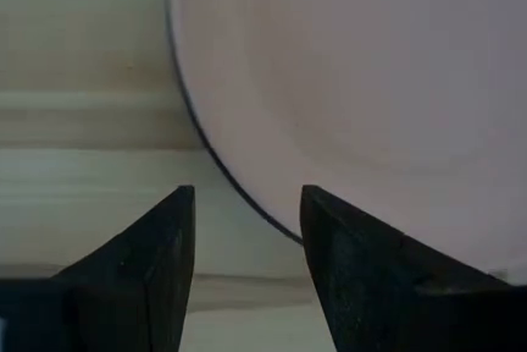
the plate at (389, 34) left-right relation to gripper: right
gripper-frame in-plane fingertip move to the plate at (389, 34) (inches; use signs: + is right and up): (2.4, 1.6)
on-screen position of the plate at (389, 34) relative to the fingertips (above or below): above
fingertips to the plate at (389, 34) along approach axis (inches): 2.7
